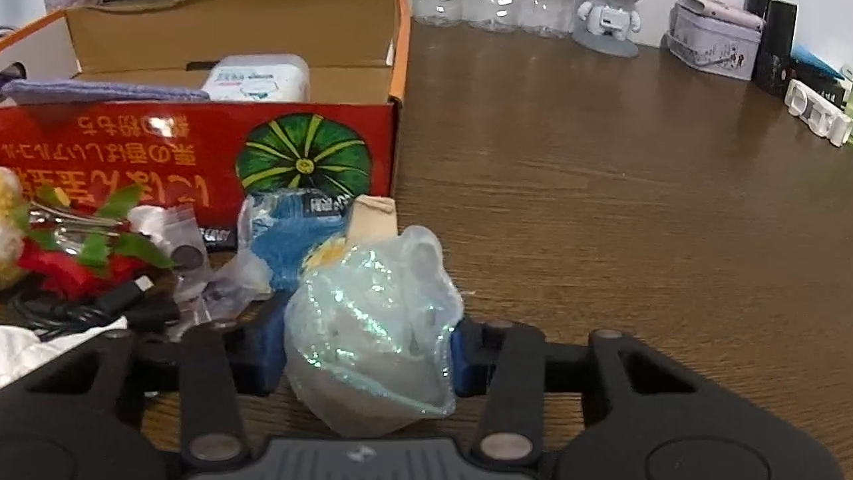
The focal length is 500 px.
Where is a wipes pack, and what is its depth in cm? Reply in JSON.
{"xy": [258, 77], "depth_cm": 28.5}
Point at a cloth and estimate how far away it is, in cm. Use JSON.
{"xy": [95, 90], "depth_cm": 19.6}
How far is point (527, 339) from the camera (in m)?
0.089
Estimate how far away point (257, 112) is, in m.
0.195
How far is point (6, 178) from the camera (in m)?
0.187
